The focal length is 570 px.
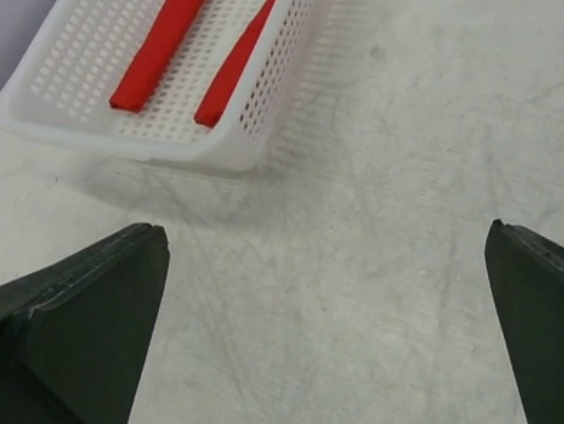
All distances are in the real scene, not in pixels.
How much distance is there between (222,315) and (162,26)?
0.32m

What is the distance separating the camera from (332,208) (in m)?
0.46

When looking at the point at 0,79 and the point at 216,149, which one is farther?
the point at 0,79

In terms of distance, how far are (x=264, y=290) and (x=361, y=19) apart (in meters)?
0.27

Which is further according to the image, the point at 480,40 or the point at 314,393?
the point at 480,40

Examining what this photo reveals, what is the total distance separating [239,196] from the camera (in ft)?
1.65

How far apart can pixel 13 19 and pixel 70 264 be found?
756 millimetres

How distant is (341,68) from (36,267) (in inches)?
13.86

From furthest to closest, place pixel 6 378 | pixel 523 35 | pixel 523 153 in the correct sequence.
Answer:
pixel 523 35 > pixel 523 153 > pixel 6 378

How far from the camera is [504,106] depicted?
429 mm

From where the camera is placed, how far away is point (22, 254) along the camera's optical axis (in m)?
0.59

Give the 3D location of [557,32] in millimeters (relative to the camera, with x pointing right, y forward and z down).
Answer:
(226, 434, -147)

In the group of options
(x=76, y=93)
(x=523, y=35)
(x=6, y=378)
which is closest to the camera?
(x=6, y=378)

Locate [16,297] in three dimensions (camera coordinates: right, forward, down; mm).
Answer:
(-43, 97, 14)

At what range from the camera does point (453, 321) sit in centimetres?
38.4

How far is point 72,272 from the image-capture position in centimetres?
10.8

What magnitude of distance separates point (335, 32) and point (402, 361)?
0.31 meters

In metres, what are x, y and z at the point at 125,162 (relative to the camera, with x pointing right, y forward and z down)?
(-0.158, 0.581, -0.051)

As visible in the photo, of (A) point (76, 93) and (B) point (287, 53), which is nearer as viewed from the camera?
(B) point (287, 53)

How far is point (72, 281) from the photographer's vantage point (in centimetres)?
10.4

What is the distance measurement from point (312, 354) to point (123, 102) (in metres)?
0.32

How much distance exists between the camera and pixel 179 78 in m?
0.60

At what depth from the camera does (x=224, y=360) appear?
1.468ft
